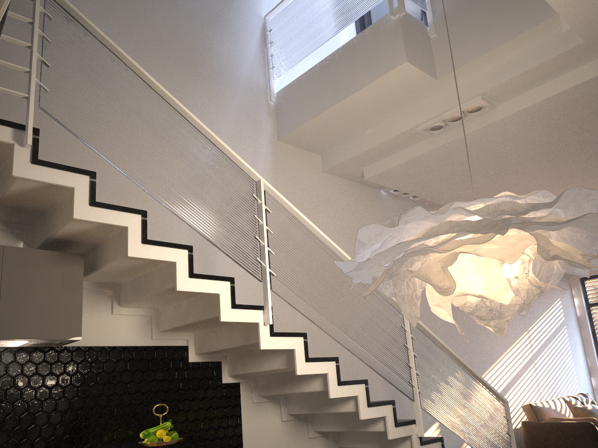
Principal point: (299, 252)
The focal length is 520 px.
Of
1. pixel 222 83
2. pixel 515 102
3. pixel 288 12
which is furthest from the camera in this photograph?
pixel 288 12

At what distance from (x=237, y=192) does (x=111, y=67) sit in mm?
1037

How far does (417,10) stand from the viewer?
590 cm

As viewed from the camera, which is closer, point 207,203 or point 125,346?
point 207,203

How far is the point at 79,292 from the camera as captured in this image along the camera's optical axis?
3.12 metres

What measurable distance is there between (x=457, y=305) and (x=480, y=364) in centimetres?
512

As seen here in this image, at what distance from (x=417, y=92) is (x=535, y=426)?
180 inches

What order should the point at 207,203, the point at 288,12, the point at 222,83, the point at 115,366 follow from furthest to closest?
the point at 288,12
the point at 222,83
the point at 115,366
the point at 207,203

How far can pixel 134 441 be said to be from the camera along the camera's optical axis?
3.47m

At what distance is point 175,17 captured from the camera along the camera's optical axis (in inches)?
183

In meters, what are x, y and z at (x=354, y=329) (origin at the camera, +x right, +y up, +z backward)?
(0.41, -0.57, -3.83)

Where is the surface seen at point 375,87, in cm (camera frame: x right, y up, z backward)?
(65, 140, -438)

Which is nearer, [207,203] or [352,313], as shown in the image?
[207,203]

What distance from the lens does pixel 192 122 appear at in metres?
3.31

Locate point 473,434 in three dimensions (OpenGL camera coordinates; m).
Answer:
(1.54, -1.60, -4.56)

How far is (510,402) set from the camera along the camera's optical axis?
7033 mm

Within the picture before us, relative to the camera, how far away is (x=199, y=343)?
390cm

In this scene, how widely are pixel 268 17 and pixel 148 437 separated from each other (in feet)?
14.1

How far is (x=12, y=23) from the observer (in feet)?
11.9

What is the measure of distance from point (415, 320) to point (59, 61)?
2281 mm

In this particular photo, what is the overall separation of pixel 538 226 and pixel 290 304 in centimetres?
203

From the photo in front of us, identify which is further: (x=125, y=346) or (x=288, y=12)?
(x=288, y=12)

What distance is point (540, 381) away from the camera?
7.79 m
